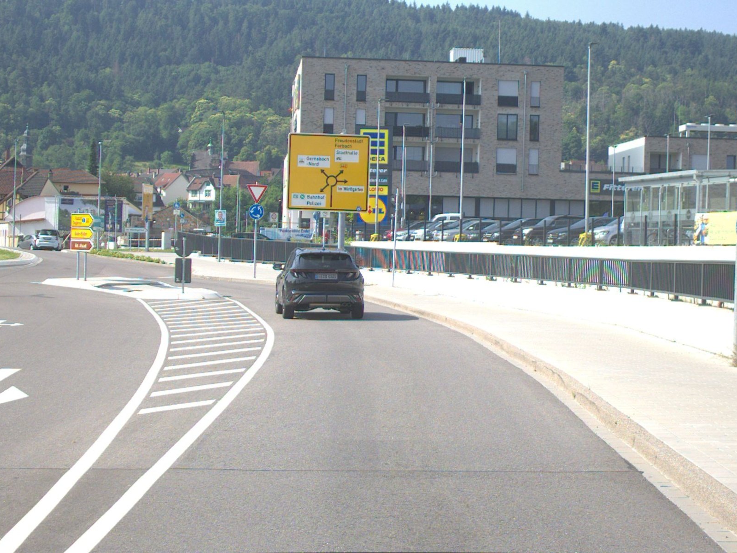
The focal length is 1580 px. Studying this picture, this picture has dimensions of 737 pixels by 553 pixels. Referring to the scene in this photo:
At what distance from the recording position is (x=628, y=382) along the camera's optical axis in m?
17.2

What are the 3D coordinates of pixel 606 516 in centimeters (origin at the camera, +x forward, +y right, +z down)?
(930, 140, 141)

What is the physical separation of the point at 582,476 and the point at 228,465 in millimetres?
2494

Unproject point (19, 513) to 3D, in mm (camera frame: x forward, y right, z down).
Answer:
(9165, -2024, 1361)

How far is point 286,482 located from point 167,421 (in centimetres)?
375

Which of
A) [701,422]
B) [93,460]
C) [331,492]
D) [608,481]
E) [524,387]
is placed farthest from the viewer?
[524,387]

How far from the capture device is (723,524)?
9023mm

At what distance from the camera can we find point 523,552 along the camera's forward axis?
8174mm

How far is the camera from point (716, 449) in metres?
11.5

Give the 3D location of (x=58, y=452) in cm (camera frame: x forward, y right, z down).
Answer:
(1176, -231, 130)

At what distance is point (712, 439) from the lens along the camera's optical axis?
12.1 metres

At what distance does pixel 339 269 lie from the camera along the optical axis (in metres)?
35.5

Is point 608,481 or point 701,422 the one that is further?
point 701,422

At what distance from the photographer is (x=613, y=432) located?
1361 cm

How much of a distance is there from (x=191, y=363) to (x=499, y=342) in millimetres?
7558

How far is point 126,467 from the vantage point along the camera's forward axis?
11026 mm

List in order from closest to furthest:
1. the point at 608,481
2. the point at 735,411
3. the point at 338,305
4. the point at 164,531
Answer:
1. the point at 164,531
2. the point at 608,481
3. the point at 735,411
4. the point at 338,305

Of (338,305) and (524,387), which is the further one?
(338,305)

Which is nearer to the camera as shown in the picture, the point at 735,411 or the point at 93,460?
the point at 93,460

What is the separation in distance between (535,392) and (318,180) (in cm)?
4282

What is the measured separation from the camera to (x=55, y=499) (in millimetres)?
9623

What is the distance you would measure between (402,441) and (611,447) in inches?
65.5

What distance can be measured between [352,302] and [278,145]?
26483mm
